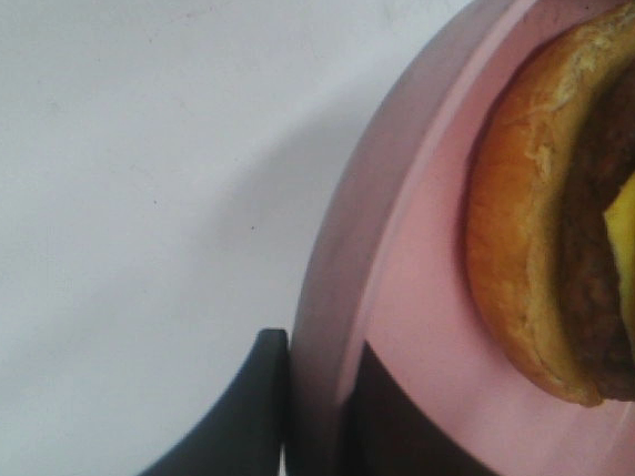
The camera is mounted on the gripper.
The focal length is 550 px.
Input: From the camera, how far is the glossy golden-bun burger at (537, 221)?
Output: From where the picture was taken, the glossy golden-bun burger at (537, 221) is about 0.125 m away.
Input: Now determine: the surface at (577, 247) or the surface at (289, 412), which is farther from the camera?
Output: Of the two, the surface at (577, 247) and the surface at (289, 412), the farther is the surface at (577, 247).
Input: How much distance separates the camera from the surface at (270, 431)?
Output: The camera sees the surface at (270, 431) at a depth of 0.080 m.
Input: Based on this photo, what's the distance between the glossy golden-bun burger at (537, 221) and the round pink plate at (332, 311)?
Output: Measured in 3D, the distance from the glossy golden-bun burger at (537, 221) to the round pink plate at (332, 311) is 0.061 m.
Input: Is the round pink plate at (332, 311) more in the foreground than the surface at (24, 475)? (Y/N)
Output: Y
